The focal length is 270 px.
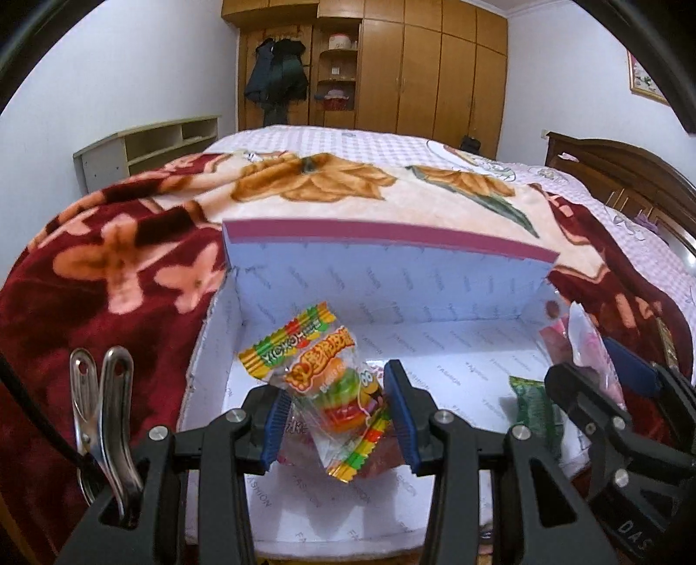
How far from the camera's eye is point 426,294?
207 mm

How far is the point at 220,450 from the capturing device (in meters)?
0.060

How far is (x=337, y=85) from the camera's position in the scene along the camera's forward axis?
2.260 metres

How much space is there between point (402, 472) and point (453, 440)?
0.084 m

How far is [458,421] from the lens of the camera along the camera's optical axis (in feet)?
0.240

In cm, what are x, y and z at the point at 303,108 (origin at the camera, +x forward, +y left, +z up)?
(251.0, 38.2, 220.3)

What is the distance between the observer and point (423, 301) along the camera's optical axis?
8.35 inches

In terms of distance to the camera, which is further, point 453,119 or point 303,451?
point 453,119

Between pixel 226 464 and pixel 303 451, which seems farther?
pixel 303 451

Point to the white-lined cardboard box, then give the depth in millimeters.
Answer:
[391, 278], 193 millimeters

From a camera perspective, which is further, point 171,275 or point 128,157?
point 128,157

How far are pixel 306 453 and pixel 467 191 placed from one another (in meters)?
0.630

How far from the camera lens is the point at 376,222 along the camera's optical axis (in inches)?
6.34

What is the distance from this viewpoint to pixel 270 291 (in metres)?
0.192

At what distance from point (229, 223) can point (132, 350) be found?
132mm

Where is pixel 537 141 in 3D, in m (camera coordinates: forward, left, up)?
(1.558, -1.786, 1.390)

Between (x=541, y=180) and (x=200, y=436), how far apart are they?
136.3cm

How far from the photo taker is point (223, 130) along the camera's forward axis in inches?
91.59
